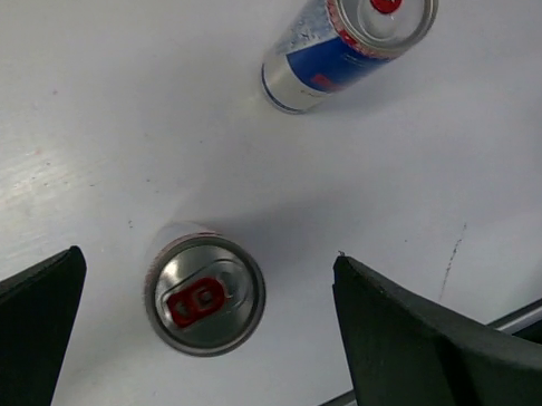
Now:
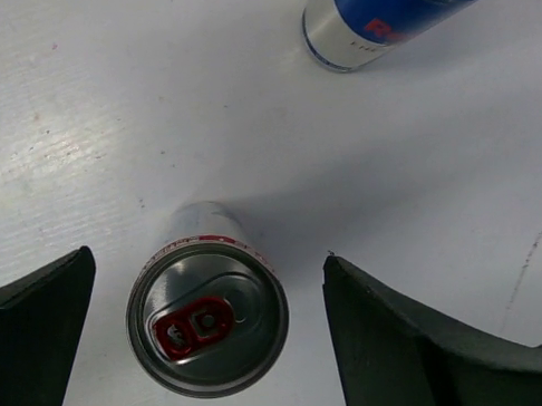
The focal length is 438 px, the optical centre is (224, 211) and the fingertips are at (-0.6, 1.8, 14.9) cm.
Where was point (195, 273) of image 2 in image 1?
[196, 260]
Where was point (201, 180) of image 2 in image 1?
[181, 203]
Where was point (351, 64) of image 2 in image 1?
[301, 107]
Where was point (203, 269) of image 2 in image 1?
[201, 257]
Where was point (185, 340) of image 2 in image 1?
[189, 312]
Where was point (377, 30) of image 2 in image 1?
[320, 82]
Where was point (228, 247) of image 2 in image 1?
[220, 239]
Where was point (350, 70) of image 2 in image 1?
[301, 112]
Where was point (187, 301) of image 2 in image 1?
[190, 282]
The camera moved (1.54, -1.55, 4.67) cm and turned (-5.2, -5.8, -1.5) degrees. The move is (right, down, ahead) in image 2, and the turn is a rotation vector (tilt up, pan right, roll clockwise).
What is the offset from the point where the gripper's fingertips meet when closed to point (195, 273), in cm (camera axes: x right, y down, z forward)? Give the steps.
Same point in image 1: (196, 260)
Lens distortion: small
Corrected for the turn = (196, 260) rotated by (5.2, 5.8, 1.5) degrees = (240, 220)
Disparity in y = 220 - 273 = -53 px
Pixels from centre = 220 - 211 = 9 px
Depth = (focal length · move down - pixels from centre · move ahead) / disparity = (438 · (-1.55) - 9 · 4.67) / (-53) = (-678.9 - 42.03) / (-53) = -720.93 / (-53) = 13.6 cm
Right of the camera = (x - centre x) · depth / focal length = (195 - 224) · 13.6 / 438 = -0.9 cm
Down from the camera = (y - centre y) · depth / focal length = (273 - 211) · 13.6 / 438 = 1.9 cm
From the fingertips = (right, down, depth) - fingertips = (-0.9, 1.9, 13.6) - (-0.6, 1.8, 14.9) = (-0.3, 0.1, -1.3) cm
Between the fingers? yes
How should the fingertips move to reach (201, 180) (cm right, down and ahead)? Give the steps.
Same point in image 1: (181, 203)
Lens distortion: small
Corrected for the turn = (181, 203) rotated by (5.2, 5.8, 1.5) degrees = (226, 163)
Disparity in x = 226 - 201 = 25 px
Pixels from centre = 226 - 224 = 2 px
Depth = (focal length · move right - pixels from centre · move ahead) / disparity = (438 · 1.54 - 2 · 4.67) / 25 = (674.52 - 9.34) / 25 = 665.18 / 25 = 26.6 cm
Right of the camera = (x - centre x) · depth / focal length = (201 - 224) · 26.6 / 438 = -1.4 cm
Down from the camera = (y - centre y) · depth / focal length = (180 - 211) · 26.6 / 438 = -1.9 cm
From the fingertips = (right, down, depth) - fingertips = (-1.4, -1.9, 26.6) - (-0.6, 1.8, 14.9) = (-0.8, -3.7, 11.7) cm
Between the fingers? no
